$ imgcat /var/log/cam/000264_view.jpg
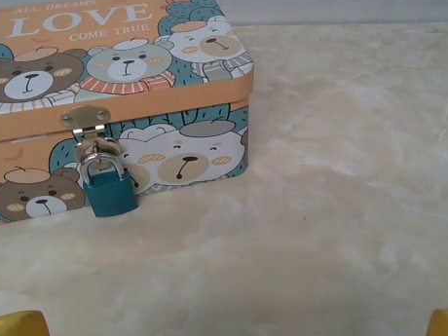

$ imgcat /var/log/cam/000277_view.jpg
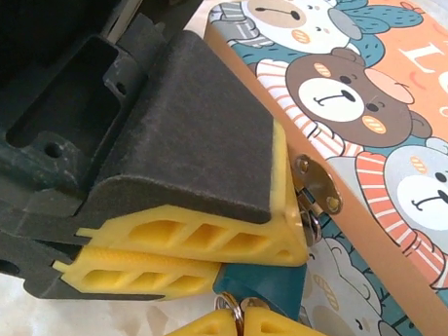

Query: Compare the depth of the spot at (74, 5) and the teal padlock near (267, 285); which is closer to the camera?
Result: spot at (74, 5)
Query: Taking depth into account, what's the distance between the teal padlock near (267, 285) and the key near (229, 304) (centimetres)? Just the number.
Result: 1.1
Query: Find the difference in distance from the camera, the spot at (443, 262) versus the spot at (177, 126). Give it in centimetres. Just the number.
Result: 2.5
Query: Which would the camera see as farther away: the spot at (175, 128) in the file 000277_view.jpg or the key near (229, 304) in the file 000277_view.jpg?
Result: key near (229, 304) in the file 000277_view.jpg
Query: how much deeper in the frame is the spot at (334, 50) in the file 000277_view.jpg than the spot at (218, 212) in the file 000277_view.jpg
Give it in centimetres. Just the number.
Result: 8.3
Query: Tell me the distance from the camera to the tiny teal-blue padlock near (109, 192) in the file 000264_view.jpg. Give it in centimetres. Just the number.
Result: 21.0
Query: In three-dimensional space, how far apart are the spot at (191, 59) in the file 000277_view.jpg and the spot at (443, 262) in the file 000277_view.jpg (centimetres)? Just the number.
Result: 8.4
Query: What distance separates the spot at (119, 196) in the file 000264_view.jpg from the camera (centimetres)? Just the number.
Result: 21.4
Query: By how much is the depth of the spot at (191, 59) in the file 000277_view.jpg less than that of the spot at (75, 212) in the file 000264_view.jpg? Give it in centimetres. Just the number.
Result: 13.5
